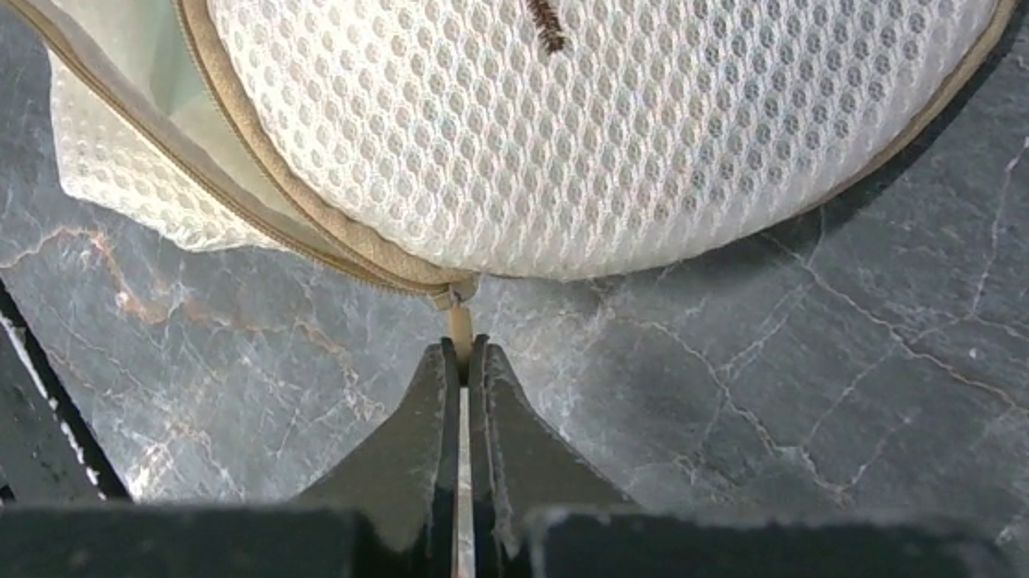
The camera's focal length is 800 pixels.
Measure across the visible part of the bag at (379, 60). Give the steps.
Real size ≈ 18.7 cm
Endpoints: (52, 60), (981, 60)
Size in pixels = 981 - 52 = 929 px
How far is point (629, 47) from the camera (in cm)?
14.3
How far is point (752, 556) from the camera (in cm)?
3.3
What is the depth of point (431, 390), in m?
0.116
